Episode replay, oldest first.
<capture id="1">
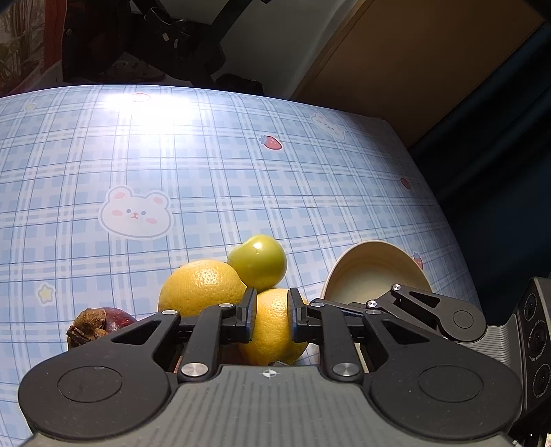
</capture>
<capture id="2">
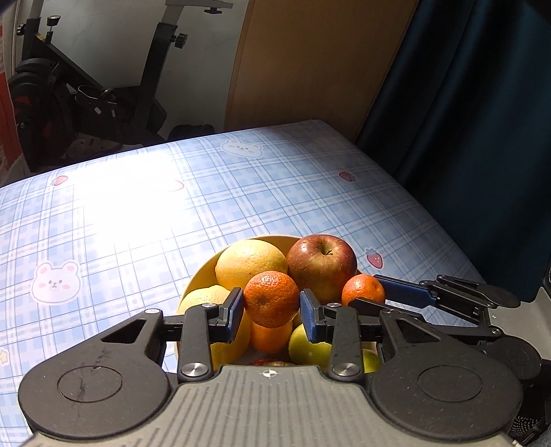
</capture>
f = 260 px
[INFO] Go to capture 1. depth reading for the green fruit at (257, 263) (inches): 7.3
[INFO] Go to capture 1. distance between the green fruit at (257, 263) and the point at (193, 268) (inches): 2.0
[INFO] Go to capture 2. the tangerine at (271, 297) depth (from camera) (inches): 5.1
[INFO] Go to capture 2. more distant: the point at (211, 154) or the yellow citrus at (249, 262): point at (211, 154)
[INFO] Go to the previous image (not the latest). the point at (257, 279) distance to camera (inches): 7.4
